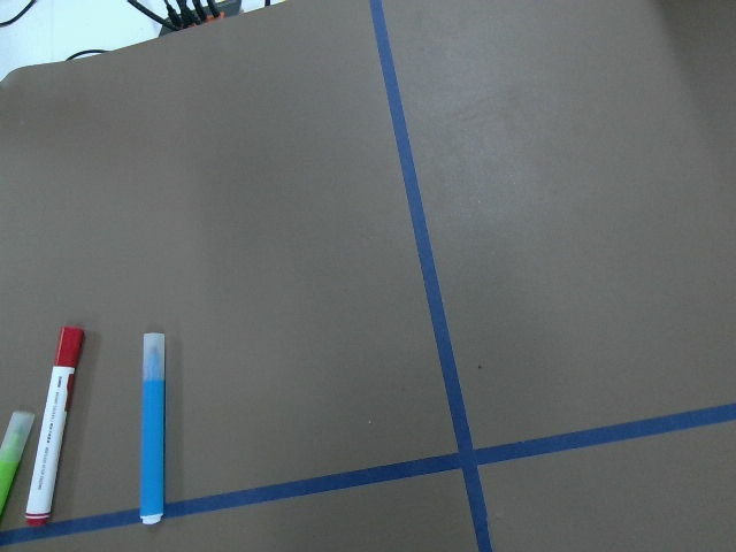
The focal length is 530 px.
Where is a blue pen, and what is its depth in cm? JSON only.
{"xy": [154, 355], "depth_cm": 40.1}
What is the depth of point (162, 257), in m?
0.428
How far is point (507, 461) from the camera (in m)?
0.350
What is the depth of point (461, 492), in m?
0.350
